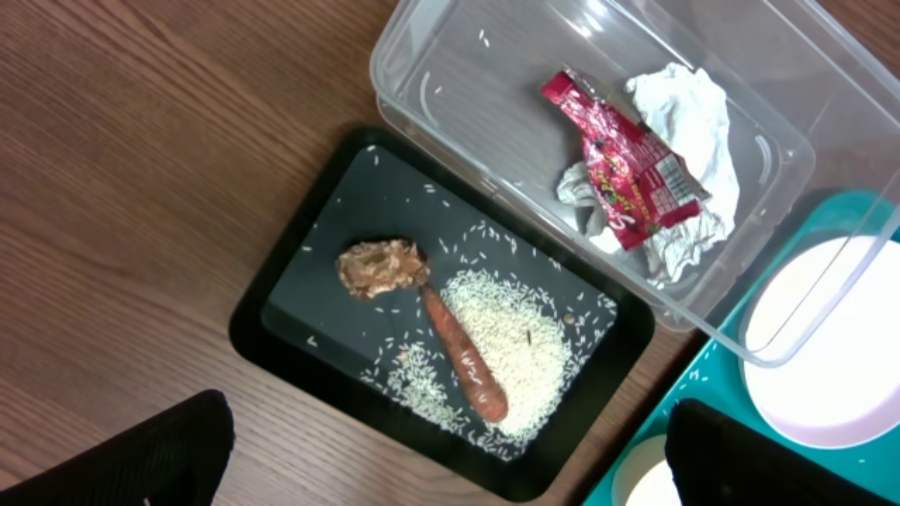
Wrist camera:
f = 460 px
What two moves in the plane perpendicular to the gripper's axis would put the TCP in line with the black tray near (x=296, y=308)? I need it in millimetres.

121 mm to the left and 120 mm down

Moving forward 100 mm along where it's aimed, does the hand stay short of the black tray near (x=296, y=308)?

Yes

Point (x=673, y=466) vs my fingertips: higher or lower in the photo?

Lower

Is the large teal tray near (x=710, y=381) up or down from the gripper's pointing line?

Down

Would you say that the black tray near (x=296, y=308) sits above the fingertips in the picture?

Yes

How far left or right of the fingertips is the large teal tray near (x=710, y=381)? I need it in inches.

8.9 in to the right

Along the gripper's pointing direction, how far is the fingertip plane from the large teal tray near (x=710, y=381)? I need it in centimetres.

About 24.0 cm

